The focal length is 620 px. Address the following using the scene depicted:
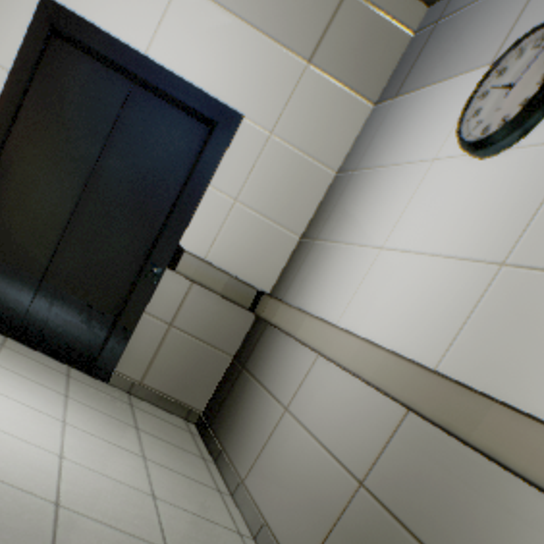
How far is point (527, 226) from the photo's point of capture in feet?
8.65

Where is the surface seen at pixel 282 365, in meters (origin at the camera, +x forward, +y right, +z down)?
(3.88, 0.05, 0.60)

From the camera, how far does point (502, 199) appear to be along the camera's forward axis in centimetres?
288

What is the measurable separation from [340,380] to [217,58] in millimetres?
2468

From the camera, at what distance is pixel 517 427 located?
6.60ft

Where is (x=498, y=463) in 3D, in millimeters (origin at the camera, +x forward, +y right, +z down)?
(1985, 677, 602)

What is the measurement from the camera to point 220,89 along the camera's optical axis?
4548 millimetres

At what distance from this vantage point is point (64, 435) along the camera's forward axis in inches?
117

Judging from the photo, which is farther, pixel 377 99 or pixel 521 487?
pixel 377 99

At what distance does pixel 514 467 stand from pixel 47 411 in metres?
2.30

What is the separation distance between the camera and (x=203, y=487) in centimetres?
338

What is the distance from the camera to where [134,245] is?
457 centimetres

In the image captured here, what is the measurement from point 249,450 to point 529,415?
6.44ft

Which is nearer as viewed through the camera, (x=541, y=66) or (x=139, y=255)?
(x=541, y=66)

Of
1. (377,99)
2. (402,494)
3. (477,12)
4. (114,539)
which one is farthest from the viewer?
(377,99)

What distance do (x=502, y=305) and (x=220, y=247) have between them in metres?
2.49

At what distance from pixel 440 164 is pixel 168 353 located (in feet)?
7.28

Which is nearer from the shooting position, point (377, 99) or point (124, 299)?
point (124, 299)

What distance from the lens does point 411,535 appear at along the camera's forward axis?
2169mm

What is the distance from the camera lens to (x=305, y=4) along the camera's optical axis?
4.67m

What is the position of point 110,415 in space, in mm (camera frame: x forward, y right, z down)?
(3740, -1023, 911)

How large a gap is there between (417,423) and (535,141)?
1.24 m

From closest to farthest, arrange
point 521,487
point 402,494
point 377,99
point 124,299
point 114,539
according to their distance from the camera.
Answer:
point 521,487
point 114,539
point 402,494
point 124,299
point 377,99
